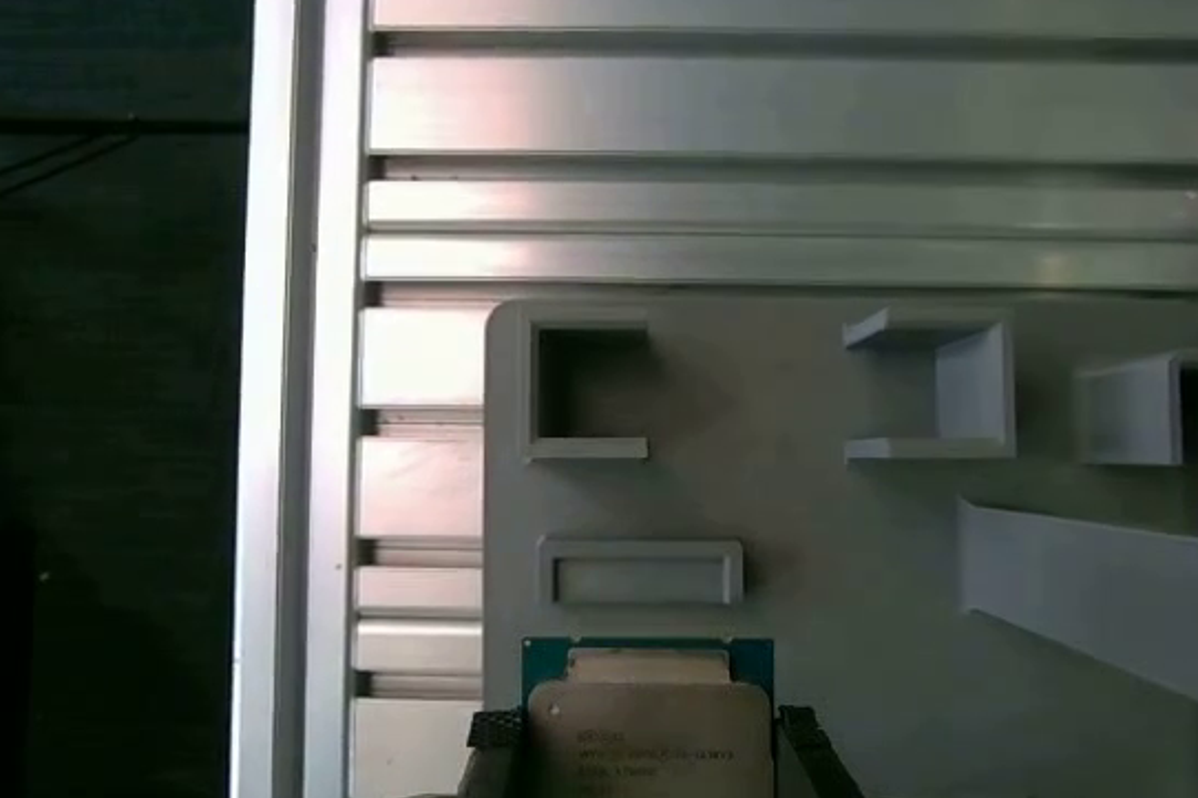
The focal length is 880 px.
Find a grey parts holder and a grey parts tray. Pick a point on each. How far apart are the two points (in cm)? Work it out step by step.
Grey parts holder: at (969, 339), depth ≈ 23.6 cm
Grey parts tray: at (949, 708), depth ≈ 25.7 cm
Difference across the image ≈ 10.7 cm
Depth difference = 25.7 - 23.6 = 2.1 cm
Total distance = √(difference across the image² + depth difference²) = √(10.7² + 2.1²) = 10.9 cm
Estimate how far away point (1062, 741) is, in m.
0.256
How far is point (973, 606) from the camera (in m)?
0.254
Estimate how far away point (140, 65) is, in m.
1.149
